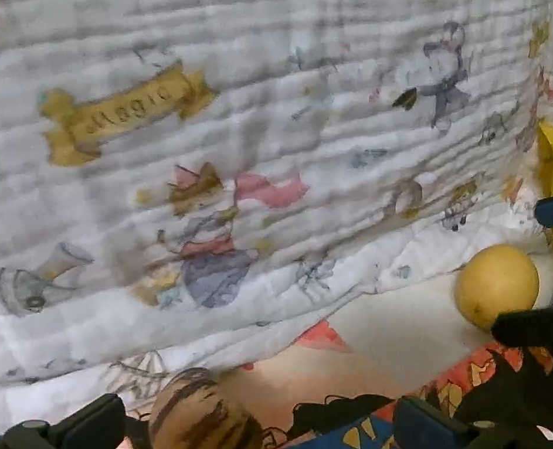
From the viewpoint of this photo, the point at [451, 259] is 32 cm away.
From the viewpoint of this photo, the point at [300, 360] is 24 cm away.
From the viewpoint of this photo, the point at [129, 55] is 15 cm away.
